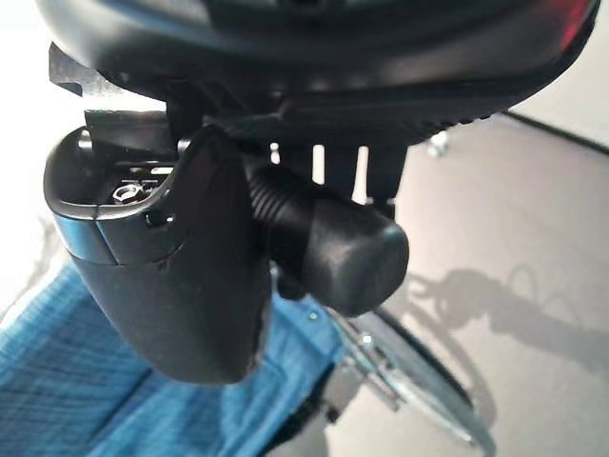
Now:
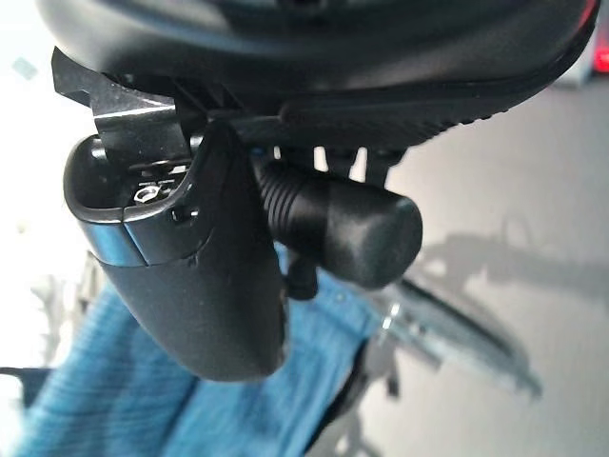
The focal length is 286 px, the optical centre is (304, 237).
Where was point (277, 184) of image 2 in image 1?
moved
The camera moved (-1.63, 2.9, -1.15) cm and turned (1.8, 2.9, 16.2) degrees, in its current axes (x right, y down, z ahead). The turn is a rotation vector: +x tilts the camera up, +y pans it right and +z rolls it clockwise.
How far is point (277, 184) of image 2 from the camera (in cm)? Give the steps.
Same point in image 1: it moved, so can't triangulate
Depth ~ 10.3 cm
